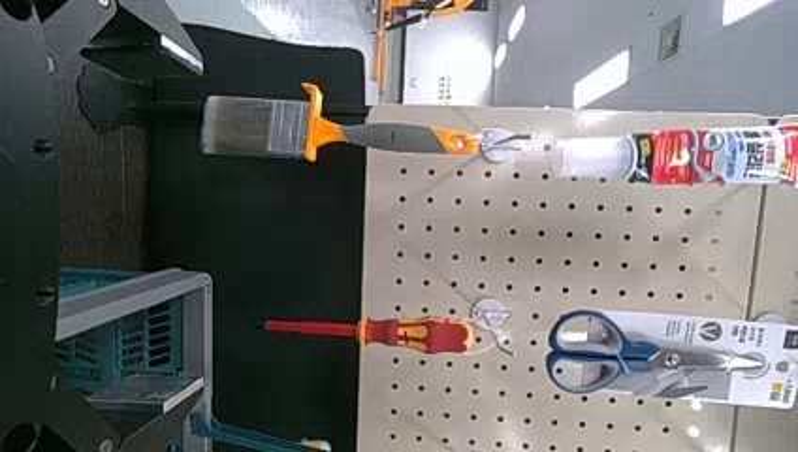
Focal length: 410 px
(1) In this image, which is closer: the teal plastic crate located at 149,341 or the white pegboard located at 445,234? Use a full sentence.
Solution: The teal plastic crate located at 149,341 and the white pegboard located at 445,234 differ in depth, and the closer of them is the teal plastic crate.
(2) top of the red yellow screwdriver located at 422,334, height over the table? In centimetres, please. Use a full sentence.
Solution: Measured up from the table, the highest point of the red yellow screwdriver located at 422,334 is at 10.6 centimeters.
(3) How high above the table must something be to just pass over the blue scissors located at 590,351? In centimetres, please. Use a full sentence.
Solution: The top of the blue scissors located at 590,351 is 11.4 centimeters above the table.
